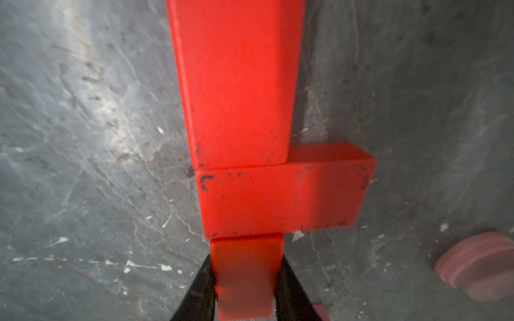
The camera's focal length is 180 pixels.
the longer red block at pixel x=306, y=194 len:
2.4 inches.
